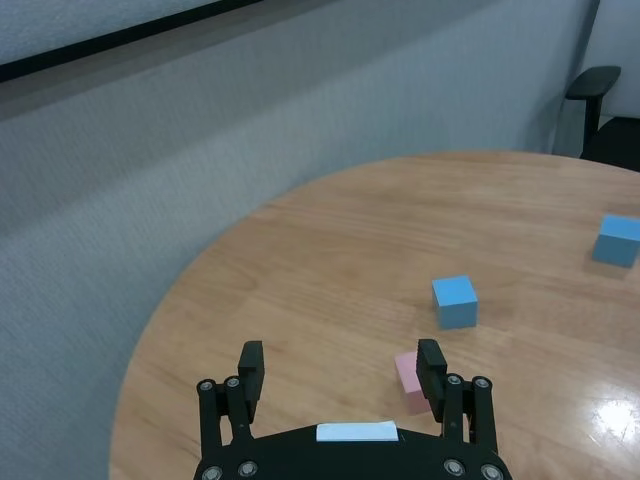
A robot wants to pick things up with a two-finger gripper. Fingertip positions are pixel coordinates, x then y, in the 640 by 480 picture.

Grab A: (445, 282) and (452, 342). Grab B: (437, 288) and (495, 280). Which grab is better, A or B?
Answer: A

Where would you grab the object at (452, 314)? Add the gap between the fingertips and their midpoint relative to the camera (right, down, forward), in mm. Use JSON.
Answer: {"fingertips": [[422, 313], [484, 305]], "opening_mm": 50, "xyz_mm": [115, 55, 328]}

